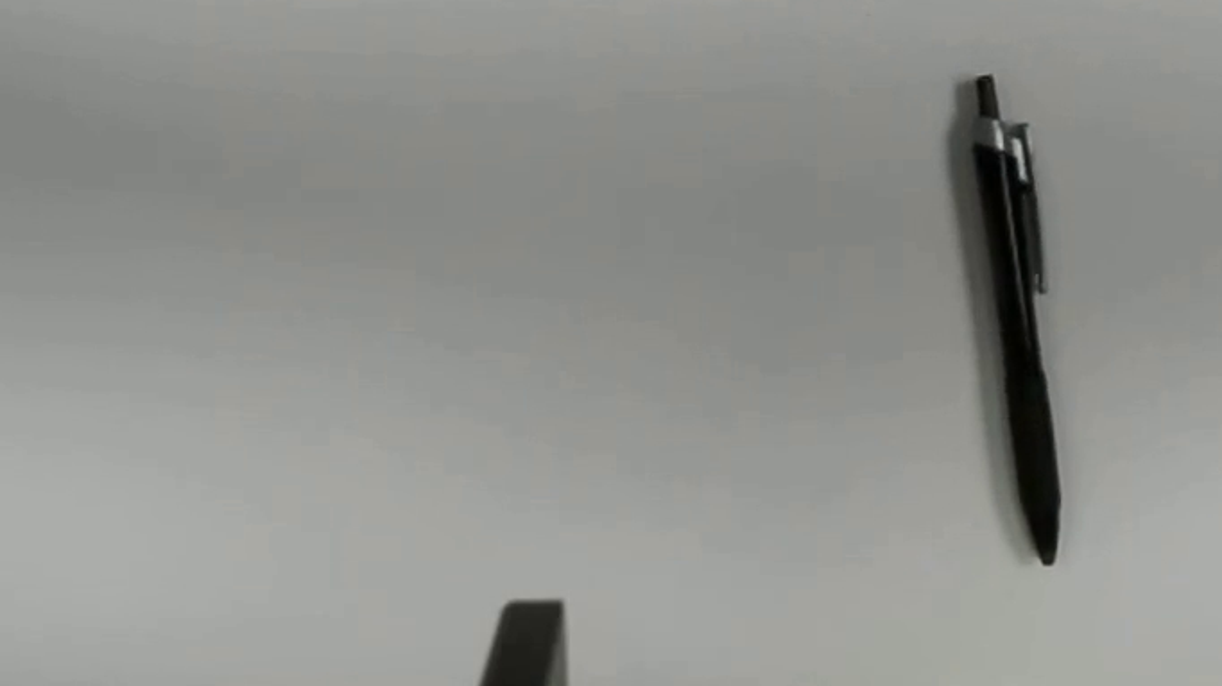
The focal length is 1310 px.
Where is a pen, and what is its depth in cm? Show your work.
Location: (1004, 137)
Opposite edges: (992, 78), (1055, 550)
Apparent span = √((1055 − 992)² + (550 − 78)²) = 476 px
Actual span ≈ 13.3 cm
Depth = focal length × actual span ÷ apparent span = 1310 × 13.3 ÷ 476 = 36.6 cm
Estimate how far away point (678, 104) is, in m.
0.351
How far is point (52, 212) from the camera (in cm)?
38.9
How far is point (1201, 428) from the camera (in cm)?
36.5
